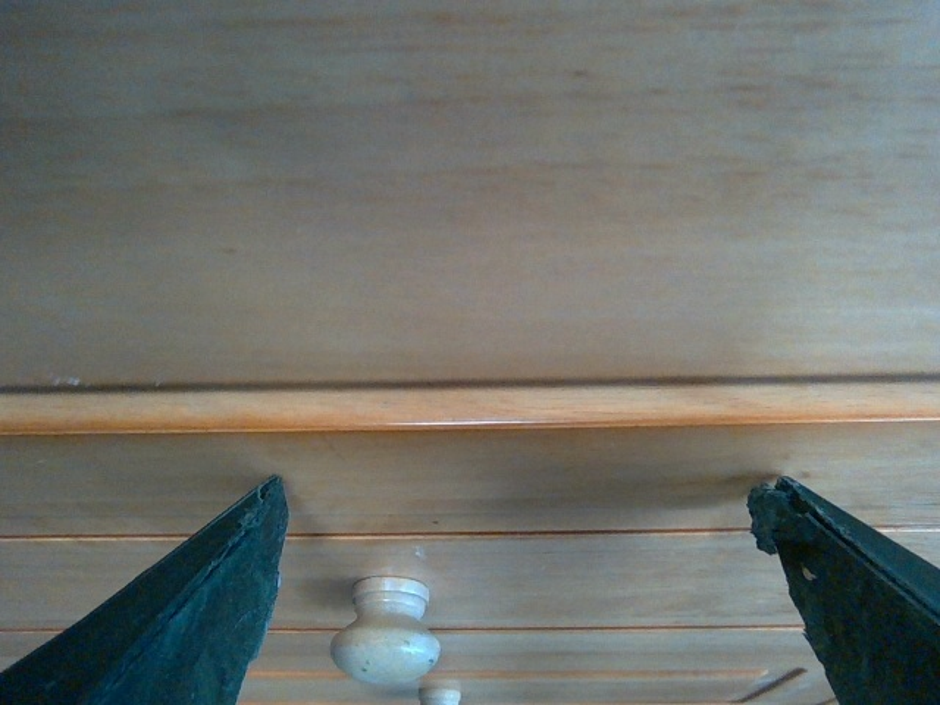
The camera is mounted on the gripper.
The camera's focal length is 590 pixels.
In image terms, is the round knob seen at (387, 646) left of the end effector? yes
In the gripper's frame of reference, is the round knob seen at (387, 646) up or down from the jaws' axis, and how much, in centimetres? Reply in plain English. I'd say 4.1 cm down.
The round knob seen at (387, 646) is how far from the camera, in centimetres? Reply in plain English. Roughly 11.9 cm from the viewpoint.
